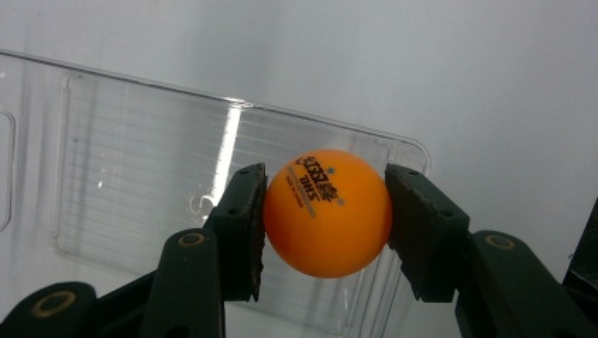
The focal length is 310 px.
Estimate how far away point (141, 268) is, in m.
0.251
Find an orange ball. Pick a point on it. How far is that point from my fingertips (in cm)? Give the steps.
Where the fingertips would meet: at (325, 189), depth: about 11.4 cm
Orange ball: at (326, 203), depth: about 7.4 cm
Ahead = object depth - fingertip depth = 7.4 - 11.4 = -4.0 cm
Right of the fingertips: about -0.3 cm
Down from the fingertips: about 0.1 cm
Distance = sqrt(ahead^2 + right^2 + down^2) = sqrt((-4.0)^2 + (-0.3)^2 + 0.1^2) = 4.0 cm
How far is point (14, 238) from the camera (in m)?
0.269
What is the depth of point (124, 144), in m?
0.235
